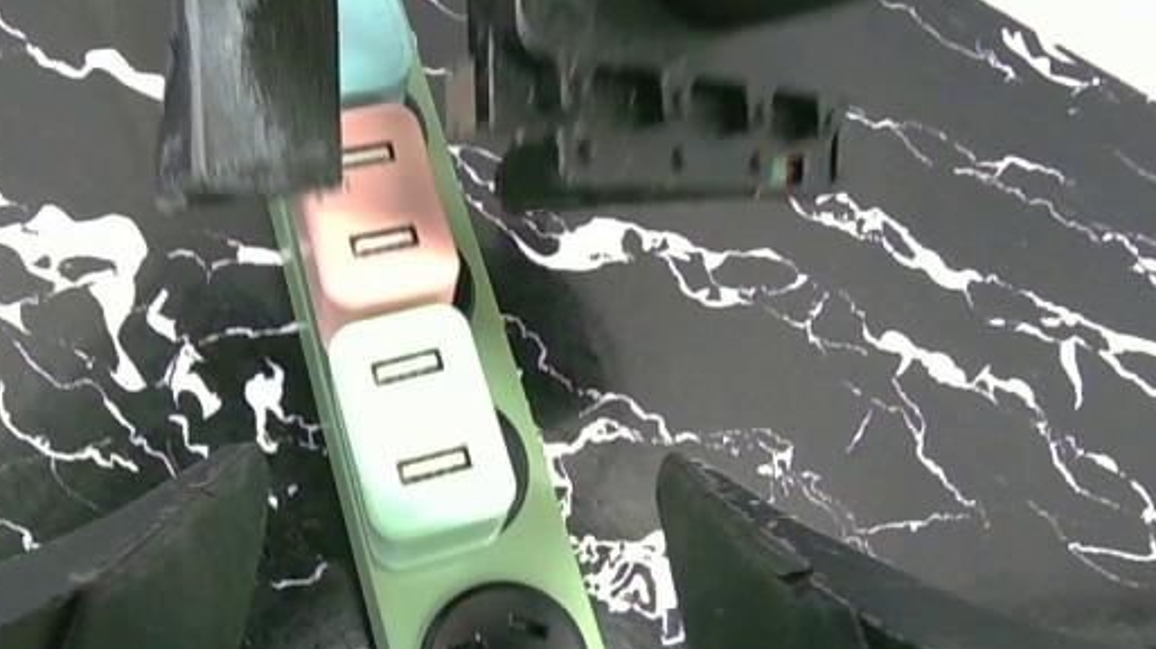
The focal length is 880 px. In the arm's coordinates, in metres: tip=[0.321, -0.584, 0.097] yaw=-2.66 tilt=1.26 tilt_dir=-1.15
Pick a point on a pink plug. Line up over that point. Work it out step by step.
Pink plug: at (370, 224)
Where the gripper would land: (463, 478)
Error right in the picture ≈ -0.018 m
Error up in the picture ≈ 0.045 m
Picture right, in the arm's axes = (cos(yaw), sin(yaw)) = (cos(-2.66), sin(-2.66)) = (-0.886, -0.463)
Picture up, in the arm's axes = (-sin(yaw), cos(yaw)) = (0.463, -0.886)
Move = error right · picture right + error up · picture up = -0.018 · (-0.886, -0.463) + 0.045 · (0.463, -0.886) = (0.037, -0.032) m
New position = tip + move = (0.321, -0.584) + (0.037, -0.032) = (0.358, -0.616) m
Distance to move = √(0.037² + (-0.032)²) = 0.049 m
Lined up to begin with (within 0.02 m)? 0.049 ≥ 0.02, so no
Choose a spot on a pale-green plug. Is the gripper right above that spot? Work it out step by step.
Pale-green plug: at (408, 438)
Where the gripper would land: (463, 478)
Error right in the picture ≈ -0.009 m
Error up in the picture ≈ 0.006 m
Picture right, in the arm's axes = (cos(yaw), sin(yaw)) = (cos(-2.66), sin(-2.66)) = (-0.886, -0.463)
Picture up, in the arm's axes = (-sin(yaw), cos(yaw)) = (0.463, -0.886)
Move = error right · picture right + error up · picture up = -0.009 · (-0.886, -0.463) + 0.006 · (0.463, -0.886) = (0.011, -0.001) m
New position = tip + move = (0.321, -0.584) + (0.011, -0.001) = (0.332, -0.585) m
Distance to move = √(0.011² + (-0.001)²) = 0.011 m
Lined up (within 0.02 m)? 0.011 < 0.02, so yes
